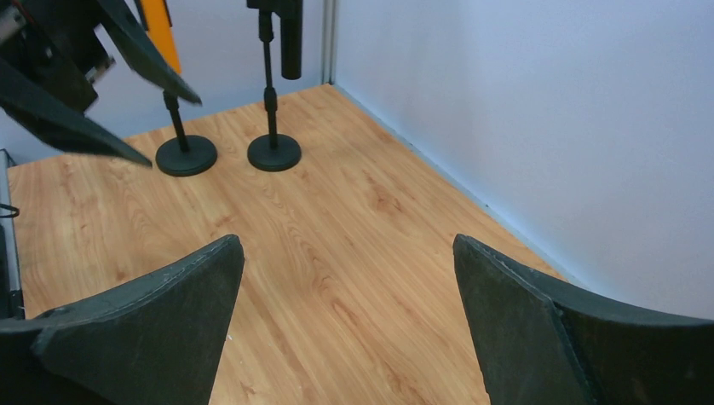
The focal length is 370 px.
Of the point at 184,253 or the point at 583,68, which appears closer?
the point at 583,68

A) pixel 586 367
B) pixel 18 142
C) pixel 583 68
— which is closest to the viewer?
pixel 586 367

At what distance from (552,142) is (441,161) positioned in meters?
0.25

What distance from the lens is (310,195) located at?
682 millimetres

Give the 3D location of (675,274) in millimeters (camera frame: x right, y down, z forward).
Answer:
(429, 98, 494)

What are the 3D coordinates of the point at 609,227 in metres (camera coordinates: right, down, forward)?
(0.375, 0.037, 0.543)

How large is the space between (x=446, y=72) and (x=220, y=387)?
2.065ft

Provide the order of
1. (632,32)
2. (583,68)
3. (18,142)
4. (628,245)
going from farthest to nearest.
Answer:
(18,142)
(628,245)
(583,68)
(632,32)

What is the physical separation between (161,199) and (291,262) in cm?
27.2

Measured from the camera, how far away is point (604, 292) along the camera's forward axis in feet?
1.92

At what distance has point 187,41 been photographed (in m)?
0.76

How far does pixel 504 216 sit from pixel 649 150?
260 millimetres

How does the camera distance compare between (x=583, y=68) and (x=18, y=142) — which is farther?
(x=18, y=142)

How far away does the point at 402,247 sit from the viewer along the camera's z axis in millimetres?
619

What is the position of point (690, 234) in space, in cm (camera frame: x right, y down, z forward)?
(42.3, 4.0, 46.5)

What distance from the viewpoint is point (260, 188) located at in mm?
684

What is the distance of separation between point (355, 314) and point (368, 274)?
0.07 metres

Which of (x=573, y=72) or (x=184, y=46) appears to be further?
(x=184, y=46)

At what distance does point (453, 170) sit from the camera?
762 millimetres

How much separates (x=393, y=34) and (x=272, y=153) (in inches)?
14.08

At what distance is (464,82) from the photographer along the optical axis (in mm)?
665

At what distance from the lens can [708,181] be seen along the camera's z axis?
0.43m

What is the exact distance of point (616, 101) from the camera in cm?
47.9
